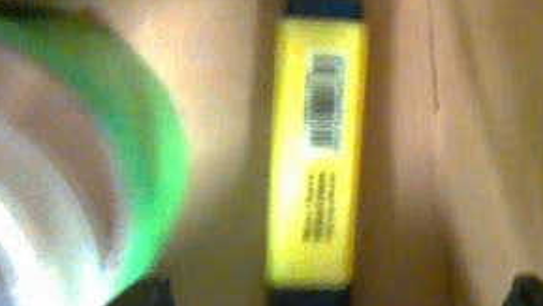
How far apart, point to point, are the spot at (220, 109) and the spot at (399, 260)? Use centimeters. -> Approx. 7 centimeters.
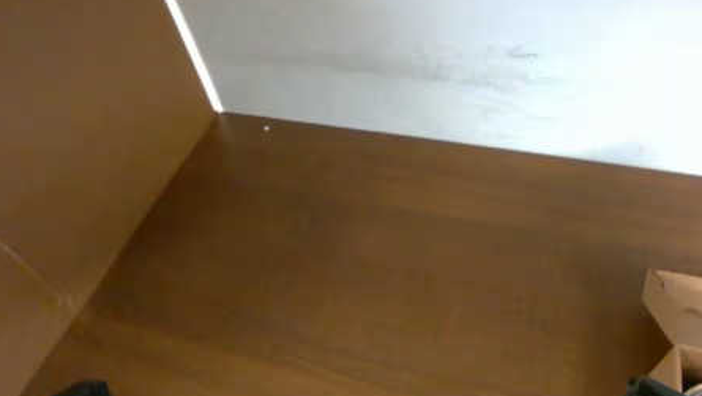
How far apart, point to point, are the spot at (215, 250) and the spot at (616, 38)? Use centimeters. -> Approx. 60 centimeters.
